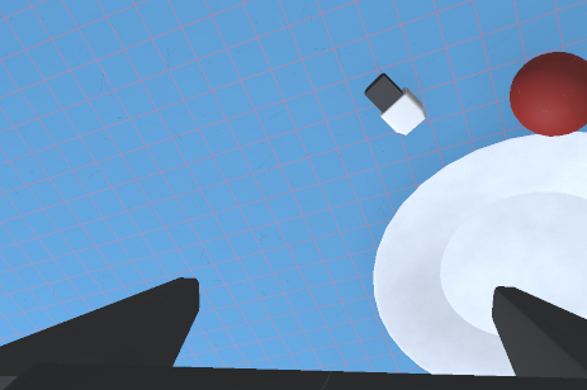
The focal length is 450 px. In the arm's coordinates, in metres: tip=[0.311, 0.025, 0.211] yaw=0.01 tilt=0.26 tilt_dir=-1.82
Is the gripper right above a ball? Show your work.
Ball: at (555, 94)
Going straight down, the gripper lands at: (368, 111)
Offset right in the image ≈ 0.101 m
Offset up in the image ≈ 0.031 m
Image right, in the arm's axes = (cos(yaw), sin(yaw)) = (cos(0.01), sin(0.01)) = (1.000, 0.010)
Image up, in the arm's axes = (-sin(yaw), cos(yaw)) = (-0.010, 1.000)
Move = offset right × image right + offset up × image up = 0.101 × (1.000, 0.010) + 0.031 × (-0.010, 1.000) = (0.101, 0.032) m
Target = tip + move = (0.311, 0.025) + (0.101, 0.032) = (0.412, 0.057) m
Distance to move = √(0.101² + 0.032²) = 0.106 m
Lined up (within 0.02 m)? 0.106 ≥ 0.02, so no
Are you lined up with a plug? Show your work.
Plug: at (396, 104)
Going straight down, the gripper lands at: (368, 111)
Offset right in the image ≈ 0.017 m
Offset up in the image ≈ 0.011 m
Image right, in the arm's axes = (cos(yaw), sin(yaw)) = (cos(0.01), sin(0.01)) = (1.000, 0.010)
Image up, in the arm's axes = (-sin(yaw), cos(yaw)) = (-0.010, 1.000)
Move = offset right × image right + offset up × image up = 0.017 × (1.000, 0.010) + 0.011 × (-0.010, 1.000) = (0.017, 0.011) m
Target = tip + move = (0.311, 0.025) + (0.017, 0.011) = (0.328, 0.036) m
Distance to move = √(0.017² + 0.011²) = 0.02025 m
Lined up (within 0.02 m)? 0.02025 ≥ 0.02, so no
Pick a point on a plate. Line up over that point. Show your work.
Plate: at (550, 243)
Going straight down, the gripper lands at: (368, 111)
Offset right in the image ≈ 0.138 m
Offset up in the image ≈ -0.095 m
Image right, in the arm's axes = (cos(yaw), sin(yaw)) = (cos(0.01), sin(0.01)) = (1.000, 0.010)
Image up, in the arm's axes = (-sin(yaw), cos(yaw)) = (-0.010, 1.000)
Move = offset right × image right + offset up × image up = 0.138 × (1.000, 0.010) + (-0.095) × (-0.010, 1.000) = (0.139, -0.094) m
Target = tip + move = (0.311, 0.025) + (0.139, -0.094) = (0.450, -0.069) m
Distance to move = √(0.139² + (-0.094)²) = 0.168 m
Lined up before moving (within 0.02 m)? 0.168 ≥ 0.02, so no
